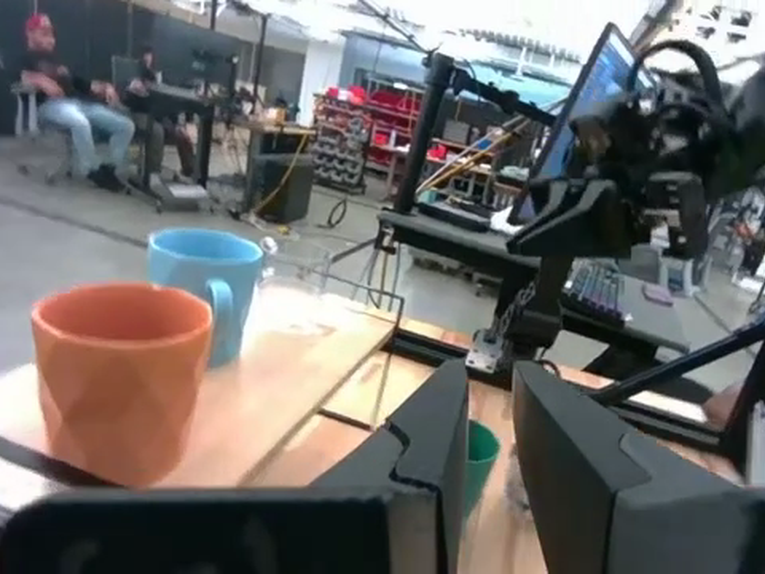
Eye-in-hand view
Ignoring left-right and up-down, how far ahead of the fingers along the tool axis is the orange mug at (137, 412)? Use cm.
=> 13.3 centimeters
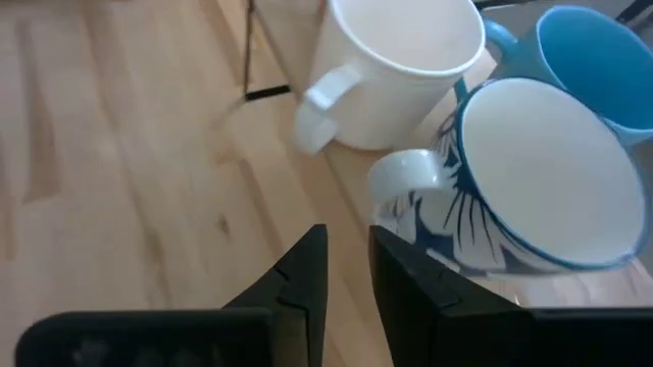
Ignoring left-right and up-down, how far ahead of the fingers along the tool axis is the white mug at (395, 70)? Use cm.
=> 7.2 centimeters
